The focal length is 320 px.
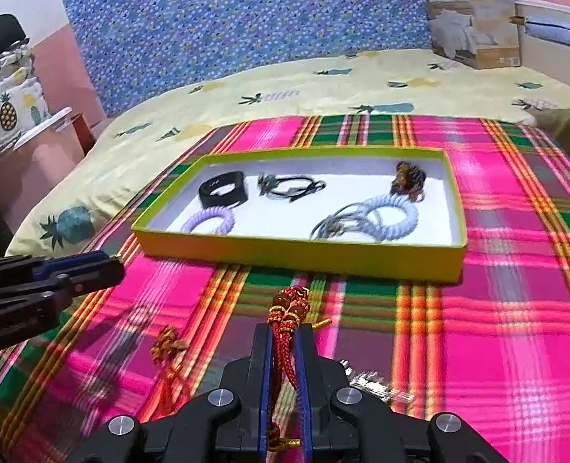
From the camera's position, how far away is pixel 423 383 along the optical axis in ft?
0.492

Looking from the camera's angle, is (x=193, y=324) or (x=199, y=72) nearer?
(x=193, y=324)

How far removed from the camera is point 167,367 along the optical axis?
0.187 metres

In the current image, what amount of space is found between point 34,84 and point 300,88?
39.45 inches

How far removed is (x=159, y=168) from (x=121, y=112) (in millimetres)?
1033

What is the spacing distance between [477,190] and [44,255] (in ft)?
2.857

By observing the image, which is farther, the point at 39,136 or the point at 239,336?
the point at 39,136

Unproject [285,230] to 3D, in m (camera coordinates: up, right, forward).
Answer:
(0.000, 0.001, 0.278)

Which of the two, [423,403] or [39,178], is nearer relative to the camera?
[423,403]

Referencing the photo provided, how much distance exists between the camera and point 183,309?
22.8 centimetres

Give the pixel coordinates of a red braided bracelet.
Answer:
(286, 321)

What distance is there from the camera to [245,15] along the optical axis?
1230mm

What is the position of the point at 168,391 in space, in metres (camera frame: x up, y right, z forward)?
(-0.097, -0.072, 0.170)

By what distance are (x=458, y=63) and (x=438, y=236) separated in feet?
4.485

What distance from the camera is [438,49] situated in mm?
1314

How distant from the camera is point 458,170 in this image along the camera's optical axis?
0.312 meters

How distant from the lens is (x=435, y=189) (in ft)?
0.943

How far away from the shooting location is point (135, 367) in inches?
7.49
